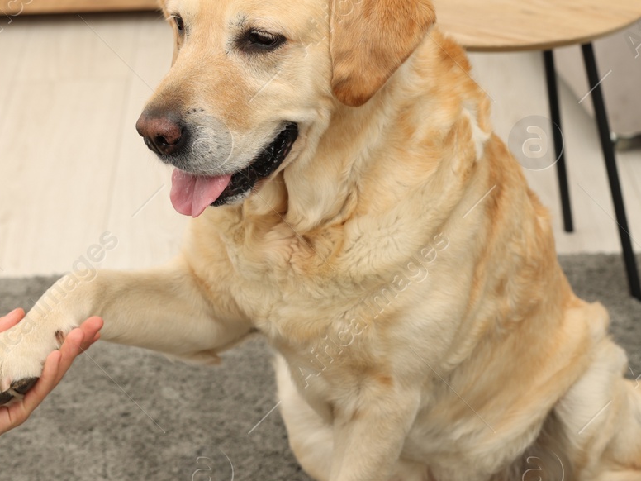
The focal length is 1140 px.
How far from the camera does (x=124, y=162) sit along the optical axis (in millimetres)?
3426

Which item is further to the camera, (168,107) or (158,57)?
(158,57)

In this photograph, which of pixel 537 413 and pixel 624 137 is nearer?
pixel 537 413

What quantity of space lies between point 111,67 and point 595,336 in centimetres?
242

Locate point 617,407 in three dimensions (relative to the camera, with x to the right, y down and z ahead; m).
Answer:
(0.53, 0.30, 2.01)

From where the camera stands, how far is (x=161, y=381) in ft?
8.13

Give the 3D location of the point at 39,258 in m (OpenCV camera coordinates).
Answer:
(-0.72, 0.05, 2.97)

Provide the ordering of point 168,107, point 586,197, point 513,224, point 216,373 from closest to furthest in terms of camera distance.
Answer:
point 168,107
point 513,224
point 216,373
point 586,197

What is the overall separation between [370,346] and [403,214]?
20cm

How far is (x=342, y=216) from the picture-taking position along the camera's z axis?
1.68 meters

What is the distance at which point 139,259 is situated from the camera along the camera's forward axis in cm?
297

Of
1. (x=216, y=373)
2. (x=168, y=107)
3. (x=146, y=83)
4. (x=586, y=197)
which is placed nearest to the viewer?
(x=168, y=107)

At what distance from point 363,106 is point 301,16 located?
150mm

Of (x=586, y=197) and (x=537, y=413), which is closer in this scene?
(x=537, y=413)

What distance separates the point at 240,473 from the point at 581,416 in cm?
68

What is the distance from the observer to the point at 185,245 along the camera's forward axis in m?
1.82

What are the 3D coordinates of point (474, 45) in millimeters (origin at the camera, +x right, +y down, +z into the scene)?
(315, -397, 2342)

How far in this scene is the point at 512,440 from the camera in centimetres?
194

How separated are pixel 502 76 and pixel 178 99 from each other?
254 cm

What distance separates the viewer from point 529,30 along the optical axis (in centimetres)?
239

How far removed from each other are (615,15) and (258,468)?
121 centimetres

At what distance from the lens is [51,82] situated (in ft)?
12.8

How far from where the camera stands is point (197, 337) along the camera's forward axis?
1.82 meters
